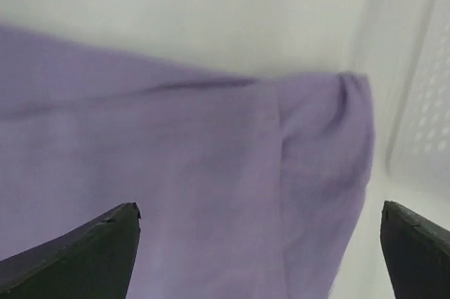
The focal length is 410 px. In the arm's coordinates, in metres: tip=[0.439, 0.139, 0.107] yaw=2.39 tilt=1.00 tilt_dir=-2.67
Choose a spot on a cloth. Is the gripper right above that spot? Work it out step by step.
Cloth: pixel (29, 129)
Where the gripper would land: (180, 200)
Error right in the image ≈ -0.076 m
Error up in the image ≈ 0.036 m
Image right, in the arm's axes = (cos(yaw), sin(yaw)) = (cos(2.39), sin(2.39)) = (-0.731, 0.683)
Image up, in the arm's axes = (-sin(yaw), cos(yaw)) = (-0.683, -0.731)
Move = error right × image right + error up × image up = -0.076 × (-0.731, 0.683) + 0.036 × (-0.683, -0.731) = (0.031, -0.078) m
Goal = tip + move = (0.439, 0.139) + (0.031, -0.078) = (0.470, 0.061) m
Distance to move = √(0.031² + (-0.078)²) = 0.084 m
Lined up (within 0.02 m)? 0.084 ≥ 0.02, so no
